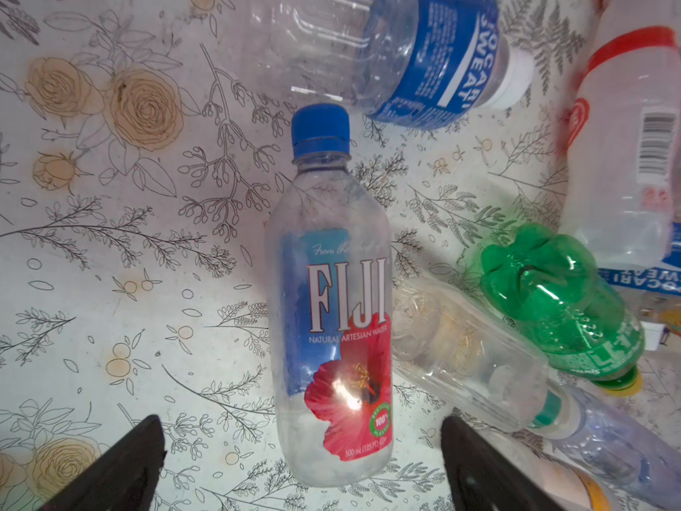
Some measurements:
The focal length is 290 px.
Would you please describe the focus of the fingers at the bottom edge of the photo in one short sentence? The dark fingers at the bottom edge look blurry and out of focus.
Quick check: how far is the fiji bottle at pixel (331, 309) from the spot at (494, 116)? Around 19.7 centimeters
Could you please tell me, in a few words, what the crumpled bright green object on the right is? A green plastic bottle
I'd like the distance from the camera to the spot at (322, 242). Around 12.8 centimeters
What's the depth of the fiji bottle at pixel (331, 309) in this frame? Around 12.8 centimeters
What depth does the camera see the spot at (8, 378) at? Around 13.3 centimeters
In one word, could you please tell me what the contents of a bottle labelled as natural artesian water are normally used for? Drinking
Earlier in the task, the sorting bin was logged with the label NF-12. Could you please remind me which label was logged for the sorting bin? The sorting bin was logged with the label NF-12.
